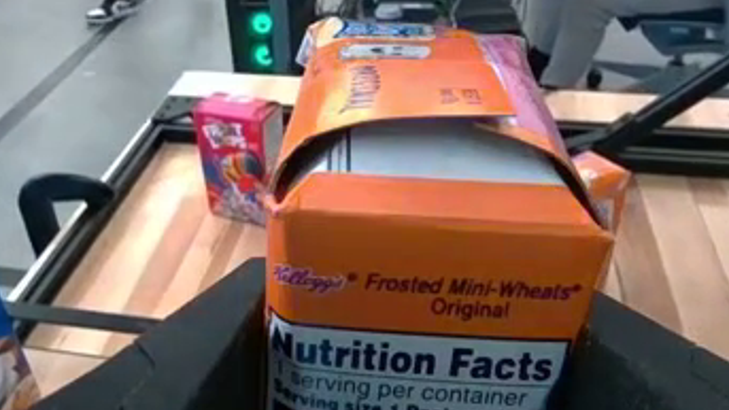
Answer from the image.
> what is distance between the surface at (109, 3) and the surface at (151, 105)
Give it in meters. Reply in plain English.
Straight-line distance, the surface at (109, 3) to the surface at (151, 105): 1.06 m.
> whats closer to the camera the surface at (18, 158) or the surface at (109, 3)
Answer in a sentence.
Looking at the surface at (18, 158) and the surface at (109, 3), the camera sits closer to the surface at (18, 158).
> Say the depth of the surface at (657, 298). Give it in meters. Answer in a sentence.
The estimated depth of the surface at (657, 298) from the camera is 0.61 m.
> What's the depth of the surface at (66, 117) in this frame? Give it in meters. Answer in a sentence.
In camera coordinates, the surface at (66, 117) has a depth of 2.63 m.
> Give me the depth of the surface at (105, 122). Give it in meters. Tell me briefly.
The depth of the surface at (105, 122) is 2.61 m.
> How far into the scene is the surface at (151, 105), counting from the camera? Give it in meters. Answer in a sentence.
Relative to the camera, the surface at (151, 105) sits at a depth of 2.70 m.
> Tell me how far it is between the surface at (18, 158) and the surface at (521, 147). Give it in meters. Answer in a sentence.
The real-world distance between the surface at (18, 158) and the surface at (521, 147) is approximately 2.65 m.
